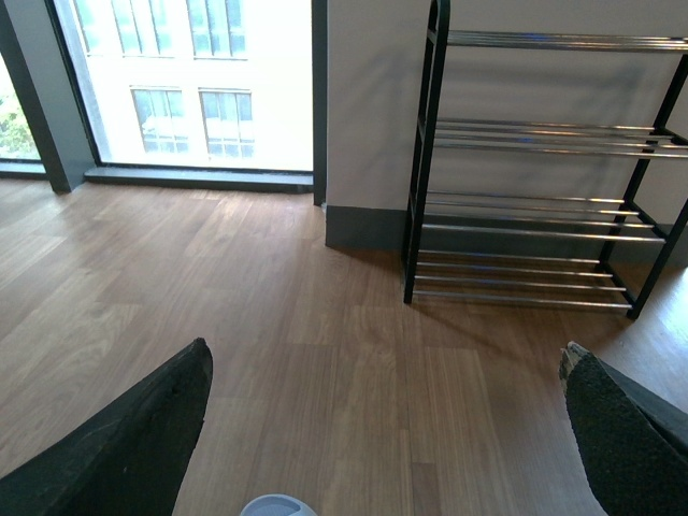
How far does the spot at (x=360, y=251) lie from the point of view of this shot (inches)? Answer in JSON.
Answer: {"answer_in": 43.6}
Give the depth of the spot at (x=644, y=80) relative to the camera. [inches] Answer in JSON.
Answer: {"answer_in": 33.9}
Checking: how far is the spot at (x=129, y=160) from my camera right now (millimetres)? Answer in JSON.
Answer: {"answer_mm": 1664}
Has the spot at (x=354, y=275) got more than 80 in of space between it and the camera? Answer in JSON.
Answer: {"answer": false}
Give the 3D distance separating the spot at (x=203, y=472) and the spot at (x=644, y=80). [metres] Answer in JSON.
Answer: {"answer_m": 1.077}
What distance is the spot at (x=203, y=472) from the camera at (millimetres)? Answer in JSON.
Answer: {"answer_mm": 597}
